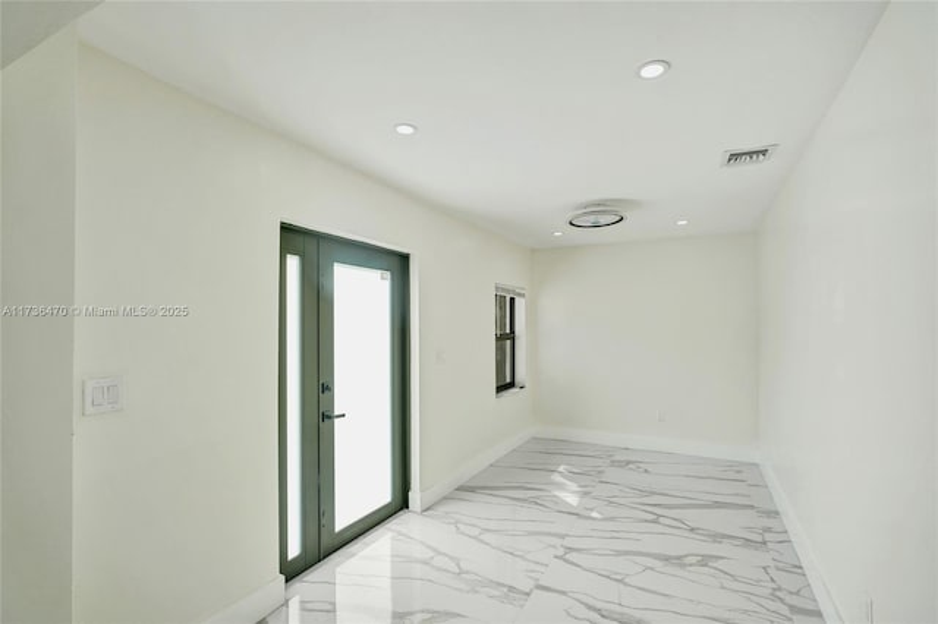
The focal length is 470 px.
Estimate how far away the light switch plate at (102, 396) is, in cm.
168.8
